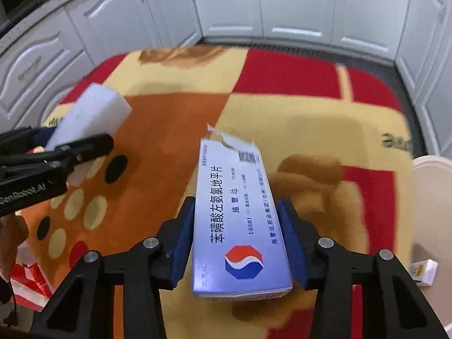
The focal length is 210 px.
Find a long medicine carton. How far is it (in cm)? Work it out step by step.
Pixel: (237, 214)
Edges: (195, 214), (278, 217)
Size in the image = √((278 - 195)² + (217 - 214)²) = 83 px
Real size ≈ 4.2 cm
Distance = focal length × real size / size in the image = 210 × 4.2 / 83 = 10.6 cm
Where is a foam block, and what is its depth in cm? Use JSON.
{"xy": [93, 112], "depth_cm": 13.7}
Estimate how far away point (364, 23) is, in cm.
90.9
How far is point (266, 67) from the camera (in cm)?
25.8
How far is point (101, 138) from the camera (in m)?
0.139
